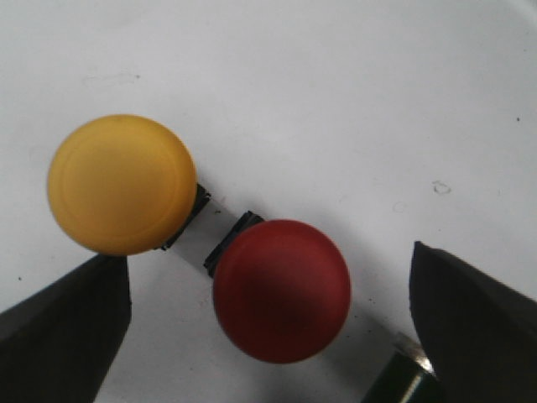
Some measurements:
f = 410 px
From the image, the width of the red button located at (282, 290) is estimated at 3.8cm.
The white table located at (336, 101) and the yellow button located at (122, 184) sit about 12.1cm from each other.
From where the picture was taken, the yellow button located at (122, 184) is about 10.9cm away.
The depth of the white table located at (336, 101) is 19.9cm.
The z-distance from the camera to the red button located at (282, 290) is 11.1cm.
